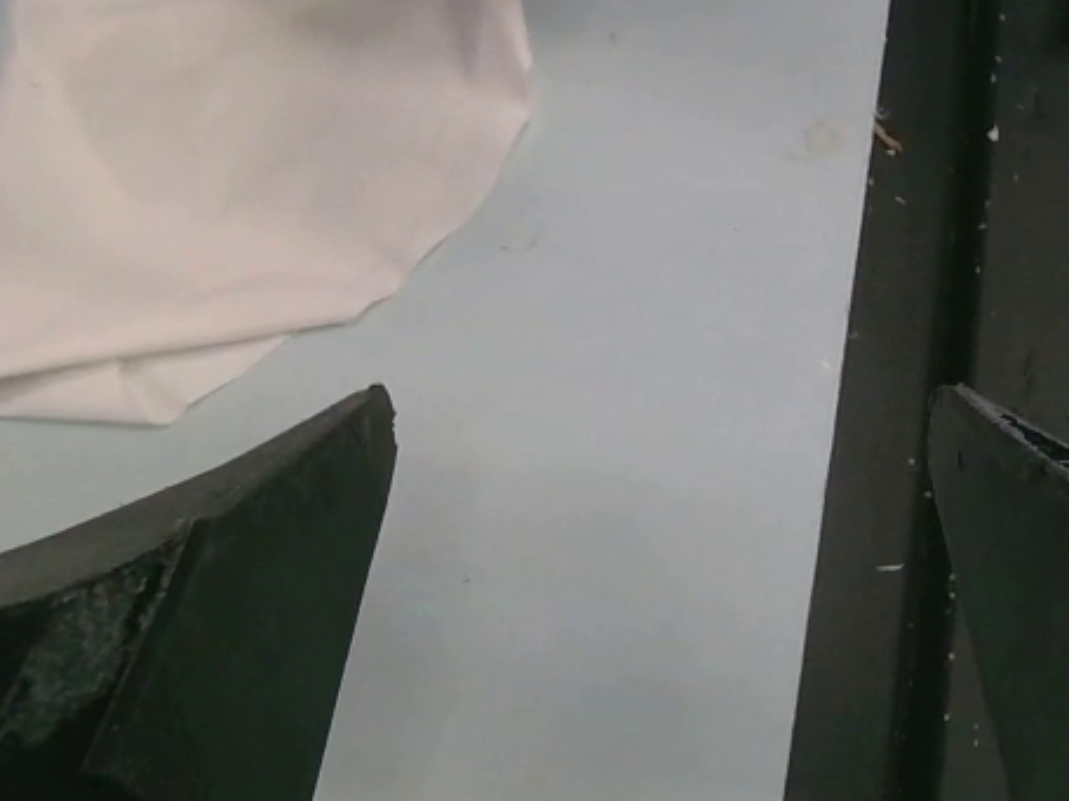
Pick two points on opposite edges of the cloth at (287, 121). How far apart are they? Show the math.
Physical size ≈ 15.4 cm
Endpoints: (5, 60), (499, 167)
Apparent size = √((499 - 5)² + (167 - 60)²) = 505 px
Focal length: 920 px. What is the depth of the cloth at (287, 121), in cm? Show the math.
Depth = focal length · physical size / apparent size = 920 · 15.4 / 505 = 28.1 cm
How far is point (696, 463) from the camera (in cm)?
24.6
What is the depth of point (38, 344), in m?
0.246
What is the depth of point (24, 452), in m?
0.237
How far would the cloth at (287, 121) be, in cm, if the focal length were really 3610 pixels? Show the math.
Depth = focal length · physical size / apparent size = 3610 · 15.4 / 505 = 110.1 cm
